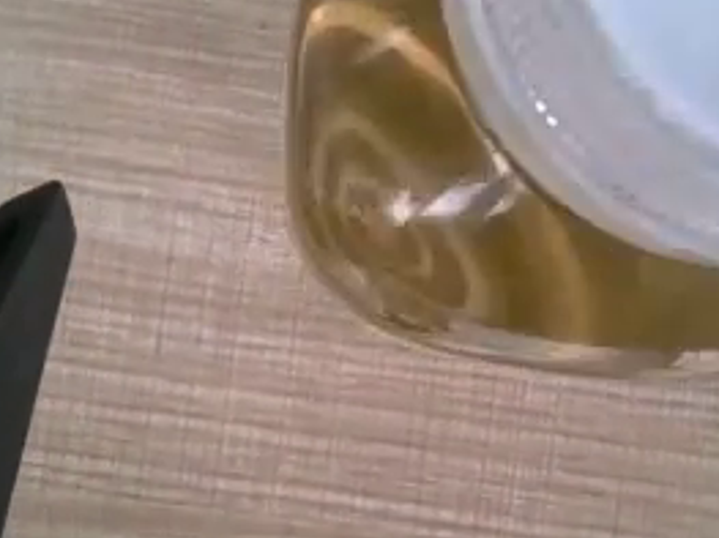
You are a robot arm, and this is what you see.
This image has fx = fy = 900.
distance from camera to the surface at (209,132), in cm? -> 21.8 cm.
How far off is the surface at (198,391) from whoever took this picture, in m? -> 0.216 m.
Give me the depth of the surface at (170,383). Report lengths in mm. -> 216 mm.
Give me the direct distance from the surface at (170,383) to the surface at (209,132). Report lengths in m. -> 0.062 m.
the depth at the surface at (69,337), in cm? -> 21.4 cm.
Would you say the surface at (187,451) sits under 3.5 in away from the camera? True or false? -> False.
